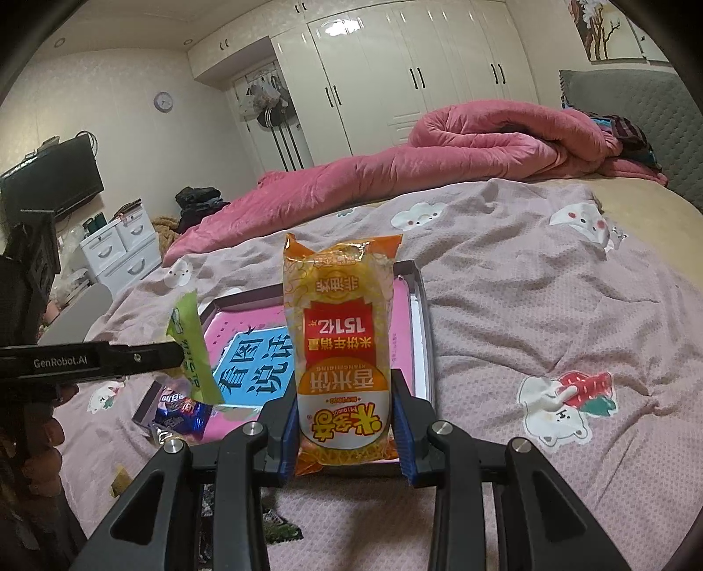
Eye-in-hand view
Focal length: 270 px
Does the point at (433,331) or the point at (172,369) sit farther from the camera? Comparing the point at (433,331) with the point at (172,369), the object at greater depth is the point at (433,331).
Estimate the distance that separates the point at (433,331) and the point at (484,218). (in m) The point at (433,331) and the point at (484,218) sit about 0.248m from each other.
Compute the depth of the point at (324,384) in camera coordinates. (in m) The point at (324,384) sits 0.092m from the camera.
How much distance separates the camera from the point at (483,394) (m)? In camera coordinates, the point at (483,394) has a depth of 0.172m.
